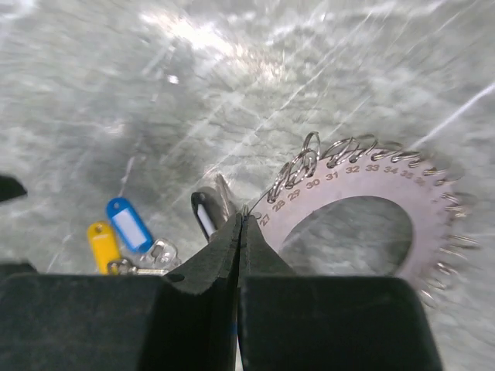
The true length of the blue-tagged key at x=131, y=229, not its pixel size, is 0.049 metres.
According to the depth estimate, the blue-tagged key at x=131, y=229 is 0.237 metres from the camera.
